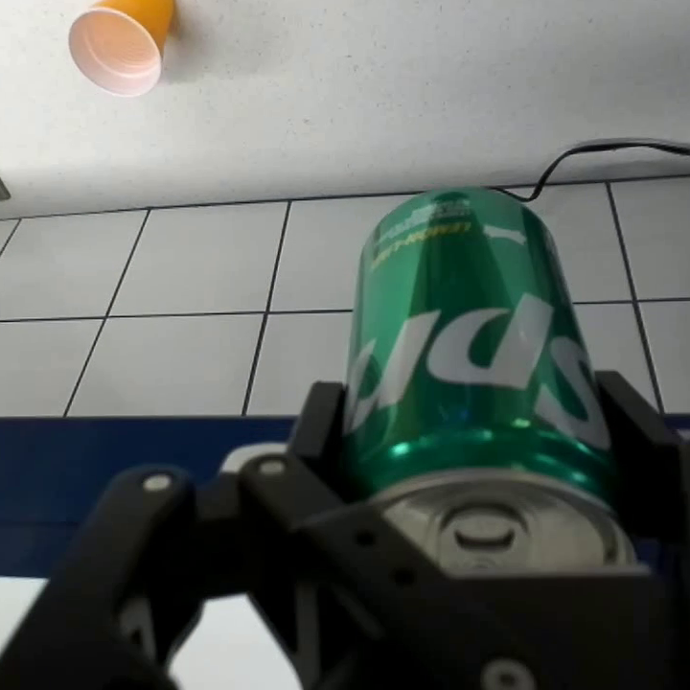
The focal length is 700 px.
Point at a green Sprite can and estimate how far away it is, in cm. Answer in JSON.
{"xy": [477, 456], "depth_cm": 12.2}
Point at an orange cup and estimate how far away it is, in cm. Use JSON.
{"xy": [120, 30], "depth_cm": 69.8}
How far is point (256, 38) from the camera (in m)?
0.78
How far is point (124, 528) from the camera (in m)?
0.10
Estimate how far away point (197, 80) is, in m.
0.83
